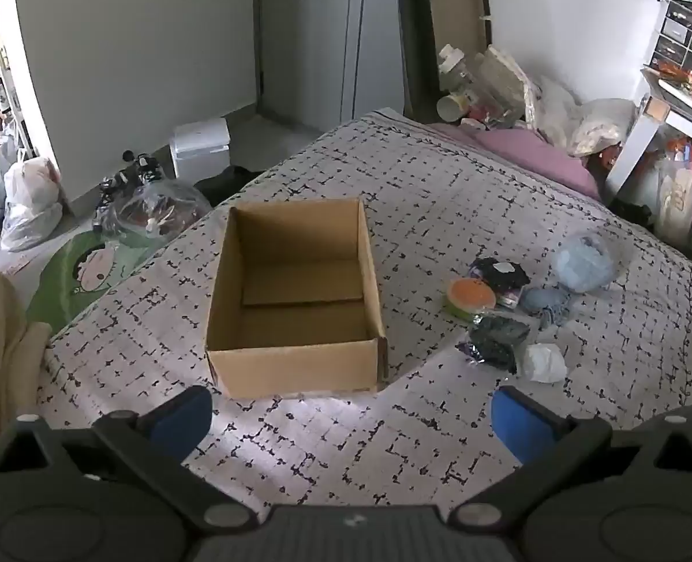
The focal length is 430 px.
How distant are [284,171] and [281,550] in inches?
25.17

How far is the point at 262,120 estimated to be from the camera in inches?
66.57

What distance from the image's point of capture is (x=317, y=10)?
126.3cm

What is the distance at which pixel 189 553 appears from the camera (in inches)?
1.82

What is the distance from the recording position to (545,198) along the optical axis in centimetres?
63.8

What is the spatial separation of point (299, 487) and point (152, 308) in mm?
267

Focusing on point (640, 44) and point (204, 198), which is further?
point (204, 198)

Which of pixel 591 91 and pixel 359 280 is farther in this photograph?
pixel 591 91

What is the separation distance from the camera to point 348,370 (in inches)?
14.28

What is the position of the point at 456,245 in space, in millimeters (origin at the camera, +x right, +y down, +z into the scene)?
(148, -48, 560)

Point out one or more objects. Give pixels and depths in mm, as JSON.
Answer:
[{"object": "white bin", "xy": [202, 148], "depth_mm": 1292}, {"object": "patterned bedspread", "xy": [416, 202], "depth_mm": 614}]

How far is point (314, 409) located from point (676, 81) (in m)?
0.88

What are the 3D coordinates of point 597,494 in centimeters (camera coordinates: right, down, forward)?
(4.0, 3.4, 5.4)

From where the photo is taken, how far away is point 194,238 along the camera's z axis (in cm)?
54.4

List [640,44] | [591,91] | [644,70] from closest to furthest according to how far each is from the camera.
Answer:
[644,70] → [640,44] → [591,91]

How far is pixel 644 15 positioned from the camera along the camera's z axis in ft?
2.26

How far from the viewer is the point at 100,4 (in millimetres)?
909

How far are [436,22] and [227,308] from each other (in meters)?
0.75
